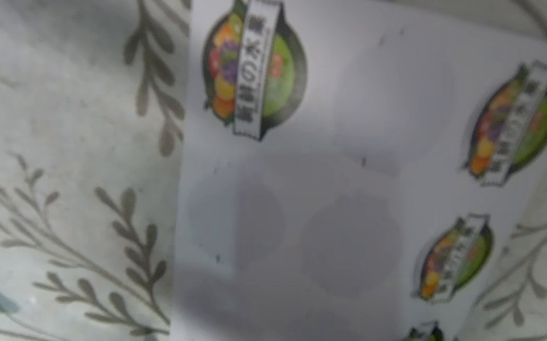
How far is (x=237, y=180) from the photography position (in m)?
0.069

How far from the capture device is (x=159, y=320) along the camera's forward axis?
9.1cm

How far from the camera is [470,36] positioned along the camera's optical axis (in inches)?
2.25

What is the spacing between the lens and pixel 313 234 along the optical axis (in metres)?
0.071

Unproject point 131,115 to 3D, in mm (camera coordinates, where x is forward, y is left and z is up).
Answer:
(69, 27, 10)

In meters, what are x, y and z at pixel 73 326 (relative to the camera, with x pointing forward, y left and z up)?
(0.093, 0.050, -0.037)

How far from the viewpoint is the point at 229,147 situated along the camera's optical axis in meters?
0.068

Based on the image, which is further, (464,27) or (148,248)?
(148,248)

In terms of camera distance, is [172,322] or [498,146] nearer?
[498,146]

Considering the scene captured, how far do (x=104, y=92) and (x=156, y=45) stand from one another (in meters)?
0.013

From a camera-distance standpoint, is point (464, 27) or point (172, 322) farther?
point (172, 322)

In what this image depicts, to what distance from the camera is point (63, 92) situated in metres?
0.069

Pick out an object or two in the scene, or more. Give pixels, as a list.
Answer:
- sticker sheet [305, 214]

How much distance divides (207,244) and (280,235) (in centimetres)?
1.6

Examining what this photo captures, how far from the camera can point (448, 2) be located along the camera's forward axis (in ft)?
0.186

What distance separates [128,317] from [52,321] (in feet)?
0.063

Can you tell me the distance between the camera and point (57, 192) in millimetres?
77
